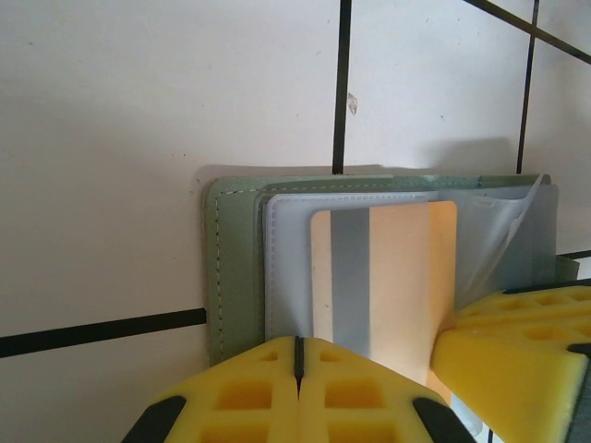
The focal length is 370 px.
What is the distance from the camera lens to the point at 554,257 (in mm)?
155

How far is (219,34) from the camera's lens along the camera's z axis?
0.082 m

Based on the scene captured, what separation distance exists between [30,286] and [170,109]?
44 mm

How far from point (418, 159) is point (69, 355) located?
110mm

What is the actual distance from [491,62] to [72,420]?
0.170m

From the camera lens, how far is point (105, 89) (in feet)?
0.233

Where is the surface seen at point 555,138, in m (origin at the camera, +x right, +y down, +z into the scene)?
(0.123, -0.040, 0.170)

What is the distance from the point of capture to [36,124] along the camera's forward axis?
0.066 meters

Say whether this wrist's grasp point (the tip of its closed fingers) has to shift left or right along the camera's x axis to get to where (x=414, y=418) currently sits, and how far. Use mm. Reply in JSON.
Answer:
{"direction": "right", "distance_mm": 18}

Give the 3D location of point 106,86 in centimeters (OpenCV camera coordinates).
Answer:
(-3.7, -2.7, 7.1)

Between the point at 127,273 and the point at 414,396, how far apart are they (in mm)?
61

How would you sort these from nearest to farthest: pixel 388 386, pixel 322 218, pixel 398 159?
1. pixel 388 386
2. pixel 322 218
3. pixel 398 159

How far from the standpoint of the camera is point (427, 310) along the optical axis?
0.115 metres

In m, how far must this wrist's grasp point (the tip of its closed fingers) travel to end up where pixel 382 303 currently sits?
0.029

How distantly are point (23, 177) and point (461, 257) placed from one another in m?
0.123

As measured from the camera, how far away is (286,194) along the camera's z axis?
0.290 ft

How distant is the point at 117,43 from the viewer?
0.071m

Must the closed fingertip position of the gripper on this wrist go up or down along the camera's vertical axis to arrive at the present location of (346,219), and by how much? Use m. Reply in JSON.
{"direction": "up", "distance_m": 0.035}

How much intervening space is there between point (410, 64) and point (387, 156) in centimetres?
3.0

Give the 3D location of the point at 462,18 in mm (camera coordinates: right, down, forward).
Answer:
(58, -71, 125)

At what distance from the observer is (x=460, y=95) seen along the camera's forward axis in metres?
0.129

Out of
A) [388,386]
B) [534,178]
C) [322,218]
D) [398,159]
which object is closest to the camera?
[388,386]

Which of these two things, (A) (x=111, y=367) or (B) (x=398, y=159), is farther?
(B) (x=398, y=159)

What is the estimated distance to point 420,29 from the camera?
0.115 metres

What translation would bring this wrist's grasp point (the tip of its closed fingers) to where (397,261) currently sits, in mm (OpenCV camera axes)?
(28, -23, 11)

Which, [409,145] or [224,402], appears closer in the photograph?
[224,402]

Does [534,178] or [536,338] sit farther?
[534,178]
